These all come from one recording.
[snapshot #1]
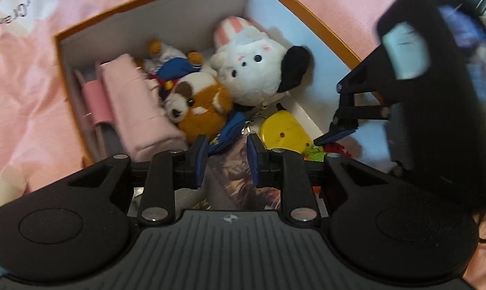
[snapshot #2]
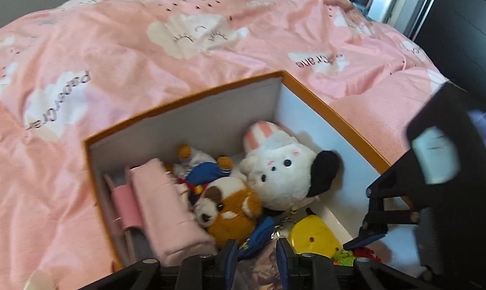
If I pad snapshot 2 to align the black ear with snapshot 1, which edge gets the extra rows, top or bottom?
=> Bottom.
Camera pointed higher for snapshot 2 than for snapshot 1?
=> Yes.
